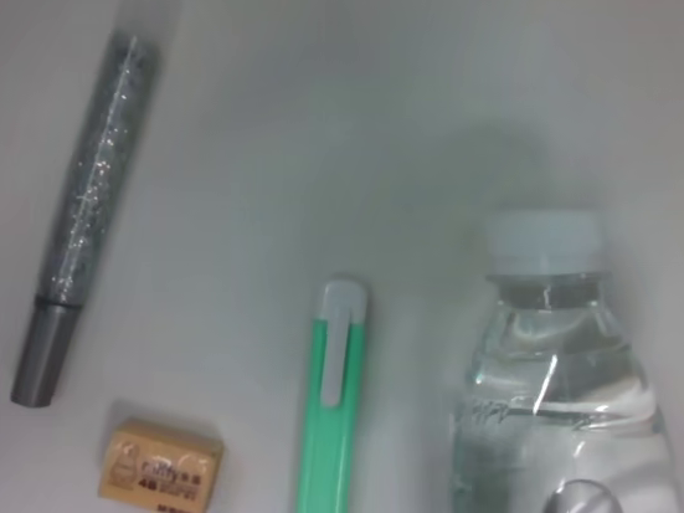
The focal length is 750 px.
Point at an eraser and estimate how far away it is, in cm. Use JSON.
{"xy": [159, 461], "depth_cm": 22.7}
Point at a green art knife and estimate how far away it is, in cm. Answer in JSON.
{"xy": [327, 408], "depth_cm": 22.8}
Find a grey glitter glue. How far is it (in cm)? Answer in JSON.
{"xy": [85, 198], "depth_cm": 22.6}
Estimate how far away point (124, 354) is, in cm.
23.5
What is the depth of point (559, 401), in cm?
20.1
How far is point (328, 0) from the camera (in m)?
0.231
